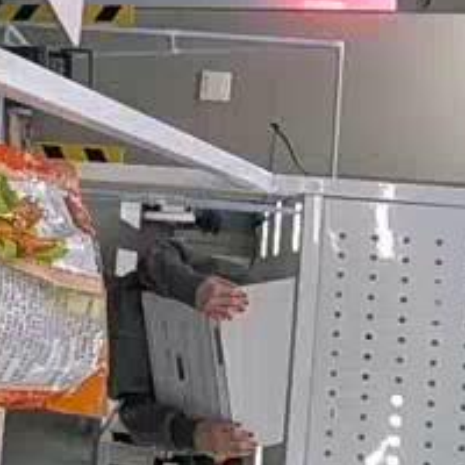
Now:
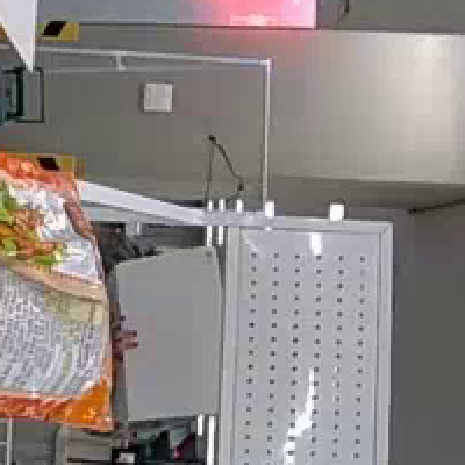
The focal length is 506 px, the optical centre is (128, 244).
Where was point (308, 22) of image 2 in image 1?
[388, 5]
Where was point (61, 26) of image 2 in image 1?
[116, 11]
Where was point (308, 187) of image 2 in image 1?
hidden
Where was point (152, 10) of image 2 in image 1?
out of view
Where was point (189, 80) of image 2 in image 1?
[252, 67]
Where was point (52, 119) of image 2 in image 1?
hidden
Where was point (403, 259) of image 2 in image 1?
out of view
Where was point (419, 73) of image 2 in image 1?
out of view
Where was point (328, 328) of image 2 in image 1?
[451, 341]
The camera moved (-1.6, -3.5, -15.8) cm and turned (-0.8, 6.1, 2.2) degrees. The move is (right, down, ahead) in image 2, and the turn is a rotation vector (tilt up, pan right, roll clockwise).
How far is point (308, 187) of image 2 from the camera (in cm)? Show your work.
Match in image 1: hidden, so can't triangulate
Estimated depth ≈ 237.7 cm
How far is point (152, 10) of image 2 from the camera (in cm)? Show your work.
Match in image 1: out of view, so can't triangulate
Estimated depth ≈ 228.1 cm
